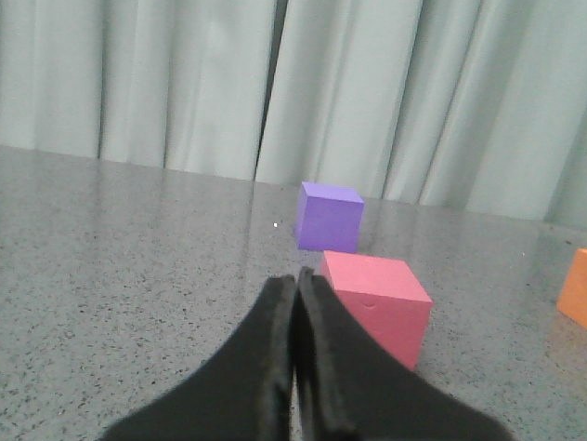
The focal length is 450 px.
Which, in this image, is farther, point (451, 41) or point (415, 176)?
point (415, 176)

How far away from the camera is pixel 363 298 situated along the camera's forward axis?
269 mm

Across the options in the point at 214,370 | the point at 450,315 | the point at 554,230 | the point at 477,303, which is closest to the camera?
the point at 214,370

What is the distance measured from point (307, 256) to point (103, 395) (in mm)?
255

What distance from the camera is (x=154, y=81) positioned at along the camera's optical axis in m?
0.669

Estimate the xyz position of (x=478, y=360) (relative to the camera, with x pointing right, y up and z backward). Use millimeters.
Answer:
(132, -99, -331)

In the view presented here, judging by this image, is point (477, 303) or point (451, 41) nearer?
point (477, 303)

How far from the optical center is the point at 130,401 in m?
0.241

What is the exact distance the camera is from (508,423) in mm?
272

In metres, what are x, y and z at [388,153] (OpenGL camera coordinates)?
(0.153, 0.107, -0.726)

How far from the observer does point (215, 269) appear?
40.4 centimetres

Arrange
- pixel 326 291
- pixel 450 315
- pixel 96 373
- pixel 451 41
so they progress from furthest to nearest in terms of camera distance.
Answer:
pixel 451 41 → pixel 450 315 → pixel 96 373 → pixel 326 291

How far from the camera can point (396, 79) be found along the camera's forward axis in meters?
0.681

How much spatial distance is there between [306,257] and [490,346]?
184mm

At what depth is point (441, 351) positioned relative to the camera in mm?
335

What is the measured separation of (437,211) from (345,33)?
311 millimetres

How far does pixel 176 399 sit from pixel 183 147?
687mm

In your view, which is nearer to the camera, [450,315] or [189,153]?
[450,315]

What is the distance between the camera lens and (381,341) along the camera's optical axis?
27.9cm

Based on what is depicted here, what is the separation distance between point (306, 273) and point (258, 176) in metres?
0.619

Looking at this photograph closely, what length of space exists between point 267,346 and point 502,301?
41.0 cm

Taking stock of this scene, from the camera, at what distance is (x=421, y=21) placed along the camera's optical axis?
677 millimetres

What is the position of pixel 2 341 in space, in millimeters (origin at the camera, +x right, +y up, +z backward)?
(-169, -70, -270)
